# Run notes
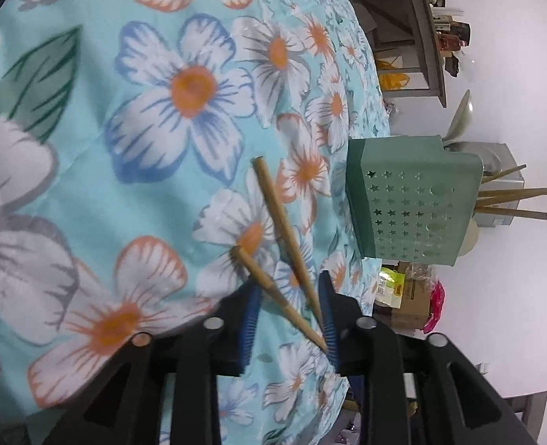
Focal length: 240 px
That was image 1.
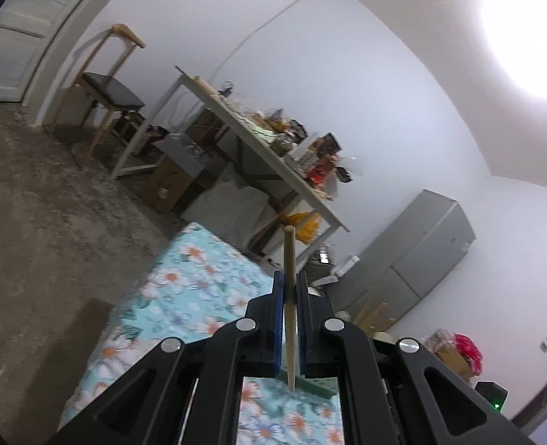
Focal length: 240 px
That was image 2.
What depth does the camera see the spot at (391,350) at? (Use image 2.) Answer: The depth is 6.6 cm.
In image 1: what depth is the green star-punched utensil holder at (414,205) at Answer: 21.9 cm, roughly.
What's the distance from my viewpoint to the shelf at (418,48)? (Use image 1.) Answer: Looks like 81.1 cm.
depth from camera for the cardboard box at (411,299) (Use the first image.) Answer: About 146.1 cm.
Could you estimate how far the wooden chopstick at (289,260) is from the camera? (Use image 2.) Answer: Roughly 11.6 cm from the viewpoint.
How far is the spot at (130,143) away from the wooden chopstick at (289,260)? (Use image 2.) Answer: About 134.1 cm apart.
